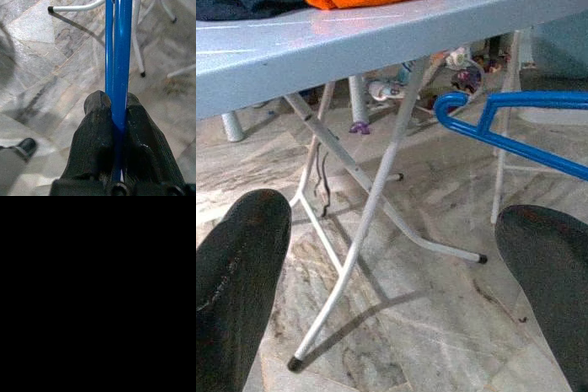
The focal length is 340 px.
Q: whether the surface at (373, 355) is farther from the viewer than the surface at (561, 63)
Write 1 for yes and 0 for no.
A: 0
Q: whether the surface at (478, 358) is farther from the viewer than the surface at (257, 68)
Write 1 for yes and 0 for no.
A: 1
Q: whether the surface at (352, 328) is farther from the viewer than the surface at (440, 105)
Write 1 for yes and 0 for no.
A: 1
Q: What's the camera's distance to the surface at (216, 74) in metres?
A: 0.299 meters.
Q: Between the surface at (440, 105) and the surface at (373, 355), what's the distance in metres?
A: 0.724 meters.
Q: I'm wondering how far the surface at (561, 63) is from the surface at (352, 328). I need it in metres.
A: 0.939 meters.
